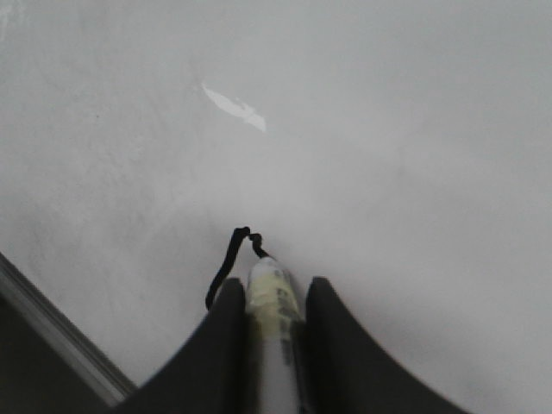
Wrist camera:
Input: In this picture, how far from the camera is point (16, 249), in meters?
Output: Around 0.258m.
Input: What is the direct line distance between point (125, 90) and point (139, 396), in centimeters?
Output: Around 18.0cm.
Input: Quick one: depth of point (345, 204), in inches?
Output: Around 6.6in.
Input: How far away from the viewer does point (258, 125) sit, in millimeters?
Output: Around 183mm.
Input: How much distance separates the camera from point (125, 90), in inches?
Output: Around 8.4in.
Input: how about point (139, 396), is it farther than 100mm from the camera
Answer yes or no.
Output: No.
